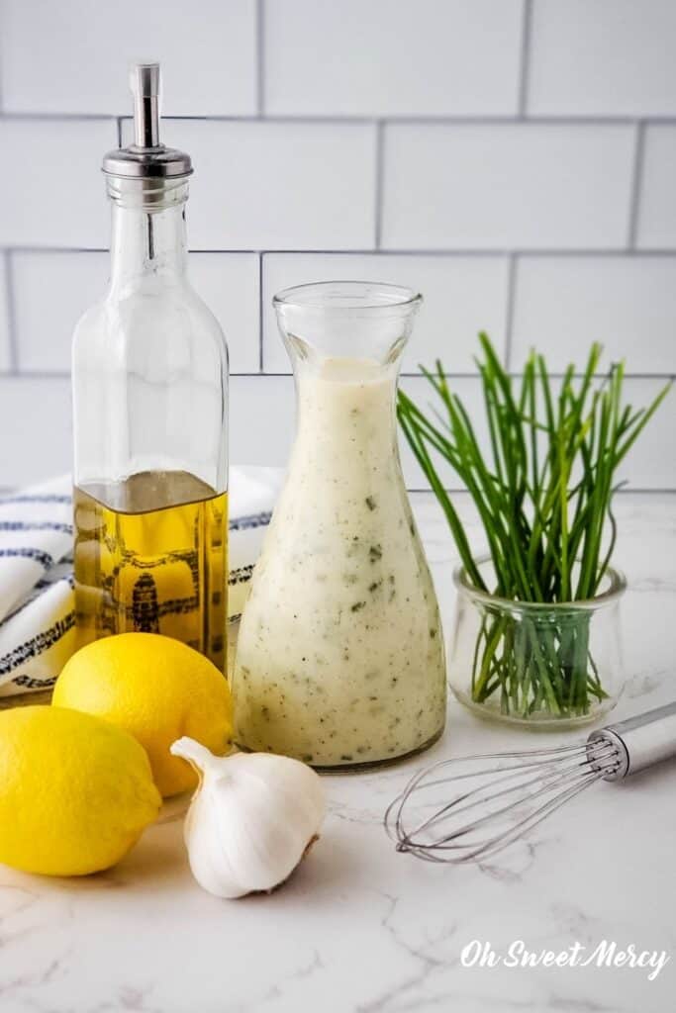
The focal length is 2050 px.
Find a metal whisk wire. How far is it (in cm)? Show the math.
Position in the image: (494, 798)
Endpoints: (390, 837), (618, 752)
Size in pixels = sqrt((618 - 390)^2 + (837 - 752)^2) = 243 px
Real size: about 9.4 cm
Distance from the camera = focal length * real size / size in pixels = 2050 * 9.4 / 243 = 79.3 cm
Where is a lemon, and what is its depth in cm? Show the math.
Position in the image: (152, 698)
Endpoints: (75, 653), (229, 743)
Size in pixels = sqrt((229 - 75)^2 + (743 - 653)^2) = 178 px
Real size: about 6.8 cm
Distance from the camera = focal length * real size / size in pixels = 2050 * 6.8 / 178 = 78.3 cm
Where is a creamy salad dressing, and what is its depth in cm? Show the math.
Position in the image: (342, 590)
Endpoints: (337, 763), (345, 359)
Size in pixels = sqrt((345 - 337)^2 + (763 - 359)^2) = 404 px
Real size: about 15.7 cm
Distance from the camera = focal length * real size / size in pixels = 2050 * 15.7 / 404 = 79.7 cm
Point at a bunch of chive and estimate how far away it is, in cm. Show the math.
Position in the image: (534, 513)
Endpoints: (531, 352), (540, 711)
Size in pixels = sqrt((540 - 531)^2 + (711 - 352)^2) = 359 px
Real size: about 14.6 cm
Distance from the camera = focal length * real size / size in pixels = 2050 * 14.6 / 359 = 83.4 cm
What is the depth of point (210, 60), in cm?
121.5
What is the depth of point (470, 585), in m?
0.847
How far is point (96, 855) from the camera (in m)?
0.728
